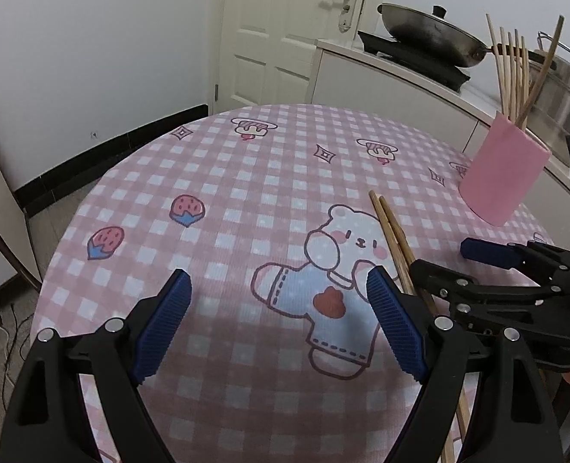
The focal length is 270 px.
distance camera the lid at (439, 12)
A) 19.7 cm
B) 203.5 cm
C) 93.4 cm
D) 42.9 cm
Answer: D
The point at (166, 87): how much farther than the cloth at (341, 253)?
A) 59.3 cm
B) 108.2 cm
Answer: B
camera to the point at (357, 207) distance pls
A) 32.2 cm
B) 21.6 cm
Answer: B
Could you check if the point at (127, 103) is closer to the camera than 70 cm?
A) No
B) Yes
Answer: A
how far apart the lid at (439, 12) and the point at (166, 87)
A) 141.4 cm
B) 254.3 cm
C) 78.6 cm
Answer: A
How far into the scene is the point at (229, 139), counting from the camera?
A) 25.6 cm
B) 15.6 cm
Answer: A
what depth is the point at (176, 84) at
A) 130.1 cm
B) 197.2 cm
Answer: A
